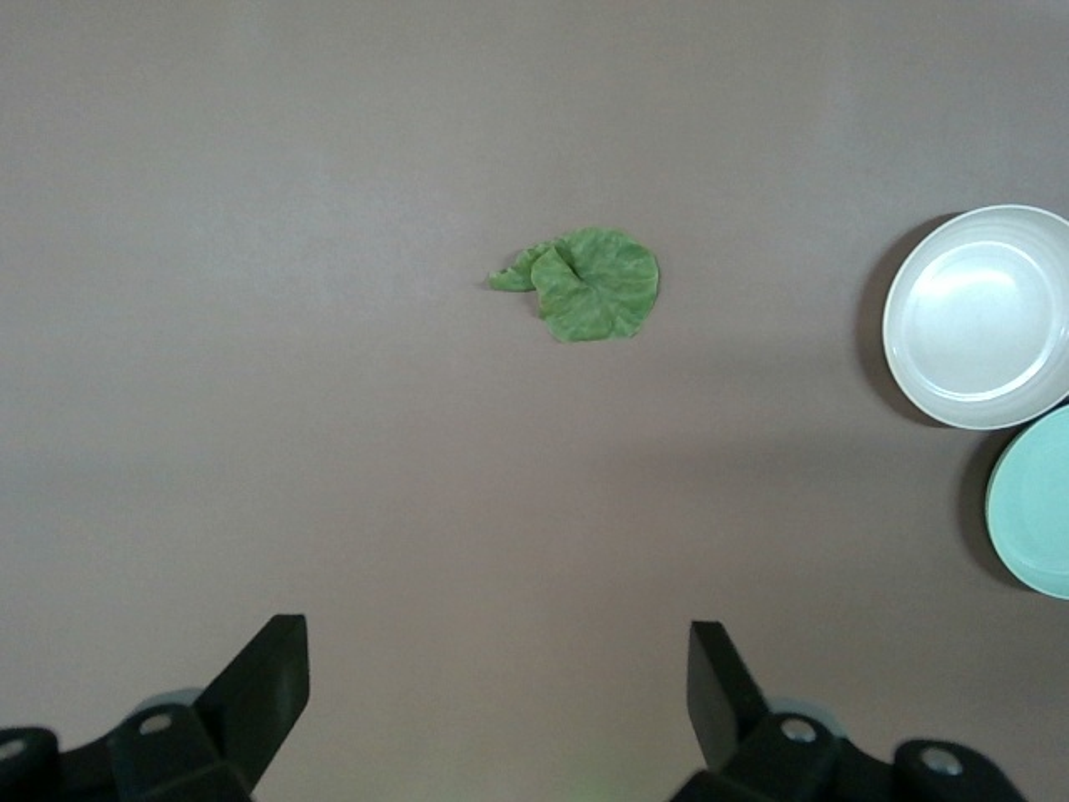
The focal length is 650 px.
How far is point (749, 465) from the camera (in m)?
0.622
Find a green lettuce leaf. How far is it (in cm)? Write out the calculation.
Position in the image: (588, 283)
Endpoints: (538, 244), (642, 325)
Span in pixels = sqrt((642 - 538)^2 + (325 - 244)^2) = 132 px
Actual span ≈ 12.0 cm
Depth = focal length * actual span / span in pixels = 650 * 12.0 / 132 = 59.1 cm
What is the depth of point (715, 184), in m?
0.575
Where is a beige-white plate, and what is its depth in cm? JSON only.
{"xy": [979, 316], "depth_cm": 58.3}
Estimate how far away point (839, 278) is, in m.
0.588
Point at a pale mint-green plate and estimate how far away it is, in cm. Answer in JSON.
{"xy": [1039, 502], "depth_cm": 61.3}
